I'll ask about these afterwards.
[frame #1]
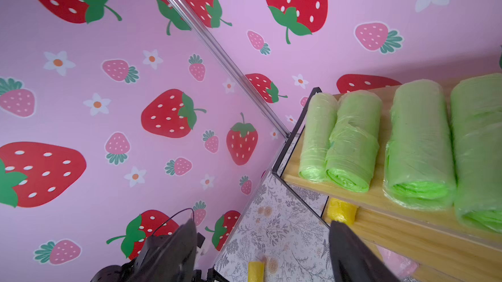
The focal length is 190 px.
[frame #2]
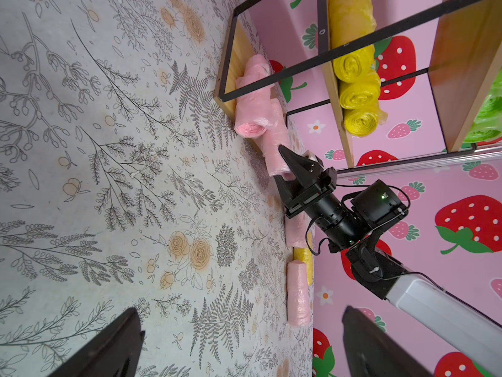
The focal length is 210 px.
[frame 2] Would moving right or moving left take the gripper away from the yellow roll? left
